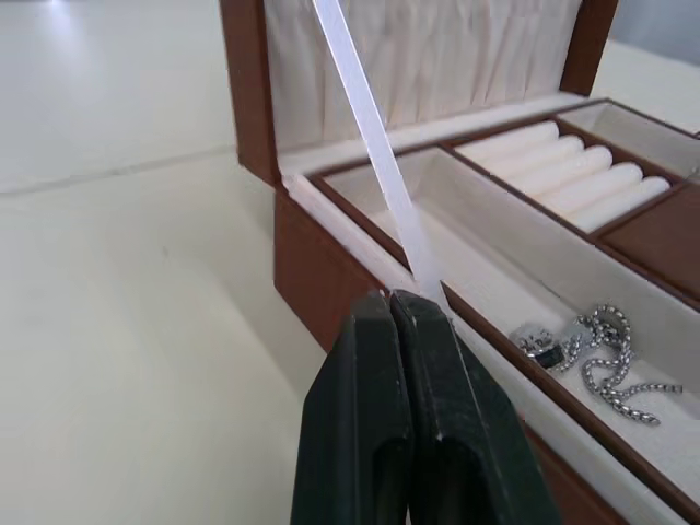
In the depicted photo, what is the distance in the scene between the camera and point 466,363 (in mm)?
72

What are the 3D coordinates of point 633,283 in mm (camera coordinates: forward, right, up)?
(132, 87, -8)

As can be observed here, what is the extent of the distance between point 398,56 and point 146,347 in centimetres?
15.6

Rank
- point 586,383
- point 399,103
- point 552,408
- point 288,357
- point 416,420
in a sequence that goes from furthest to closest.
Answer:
1. point 399,103
2. point 288,357
3. point 586,383
4. point 552,408
5. point 416,420

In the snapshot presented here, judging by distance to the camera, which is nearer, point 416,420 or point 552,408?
point 416,420

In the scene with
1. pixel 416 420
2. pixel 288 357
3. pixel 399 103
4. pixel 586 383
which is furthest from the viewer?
pixel 399 103

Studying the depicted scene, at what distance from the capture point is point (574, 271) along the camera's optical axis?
5.76 inches

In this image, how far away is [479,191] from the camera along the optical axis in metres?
0.169

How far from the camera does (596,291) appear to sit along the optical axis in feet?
0.466

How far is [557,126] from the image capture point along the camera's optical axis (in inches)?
8.79

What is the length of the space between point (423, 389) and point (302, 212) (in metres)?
0.096

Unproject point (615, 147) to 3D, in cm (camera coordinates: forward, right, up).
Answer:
(20.5, 12.5, 5.2)

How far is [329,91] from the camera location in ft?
0.574

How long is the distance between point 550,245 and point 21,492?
0.577 feet

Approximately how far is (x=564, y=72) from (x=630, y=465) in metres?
0.262

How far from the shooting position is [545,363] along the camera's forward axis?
5.13 inches

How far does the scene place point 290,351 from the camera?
16.4 cm

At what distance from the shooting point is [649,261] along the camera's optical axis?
0.442ft

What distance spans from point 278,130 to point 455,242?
0.082 m

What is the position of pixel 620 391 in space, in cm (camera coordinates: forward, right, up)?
(12.7, 8.0, -4.0)

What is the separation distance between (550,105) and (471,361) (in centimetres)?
23.6

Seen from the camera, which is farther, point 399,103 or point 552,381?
point 399,103

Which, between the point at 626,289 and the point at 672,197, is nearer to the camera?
the point at 626,289
